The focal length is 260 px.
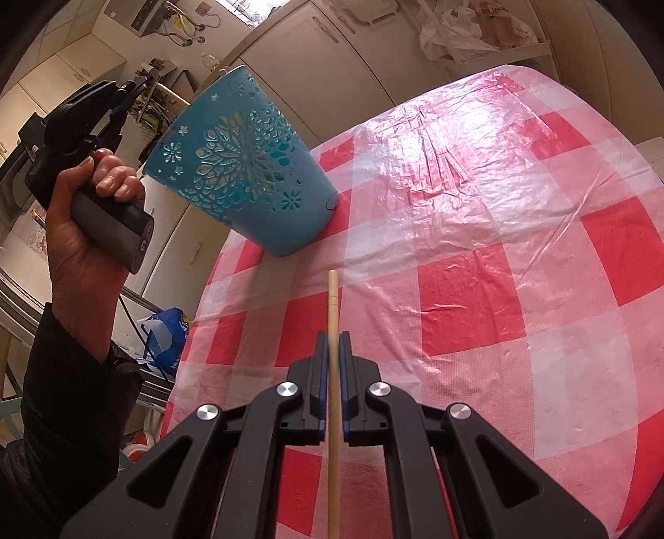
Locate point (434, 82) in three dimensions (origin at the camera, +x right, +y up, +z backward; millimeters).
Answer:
(370, 719, -682)

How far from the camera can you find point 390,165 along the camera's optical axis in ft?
0.723

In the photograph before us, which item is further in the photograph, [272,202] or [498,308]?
[272,202]

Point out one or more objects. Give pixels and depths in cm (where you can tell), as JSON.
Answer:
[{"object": "red-checked tablecloth", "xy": [477, 290], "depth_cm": 11.9}, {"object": "wooden chopstick", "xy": [332, 314], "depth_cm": 13.7}, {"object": "blue cut-out utensil holder", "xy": [245, 166], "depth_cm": 16.6}, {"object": "blue bag", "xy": [166, 344]}]

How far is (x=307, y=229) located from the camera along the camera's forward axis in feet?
0.741

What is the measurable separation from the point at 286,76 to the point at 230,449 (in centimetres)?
110.7

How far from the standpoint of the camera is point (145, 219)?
0.478 feet

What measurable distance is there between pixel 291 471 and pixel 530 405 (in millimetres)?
137

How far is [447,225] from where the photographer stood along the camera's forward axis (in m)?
0.149

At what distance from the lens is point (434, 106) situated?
22.7 cm

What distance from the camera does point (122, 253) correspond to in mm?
133

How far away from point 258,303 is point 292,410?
173mm

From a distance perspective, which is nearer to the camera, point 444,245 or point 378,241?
point 444,245

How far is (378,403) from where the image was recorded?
7.2cm

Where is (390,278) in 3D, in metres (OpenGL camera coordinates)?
(0.036, -0.001, -0.159)

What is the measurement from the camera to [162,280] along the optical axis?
1040 millimetres

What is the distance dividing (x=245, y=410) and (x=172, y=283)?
1.277 m

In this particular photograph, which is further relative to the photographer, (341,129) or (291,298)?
(341,129)
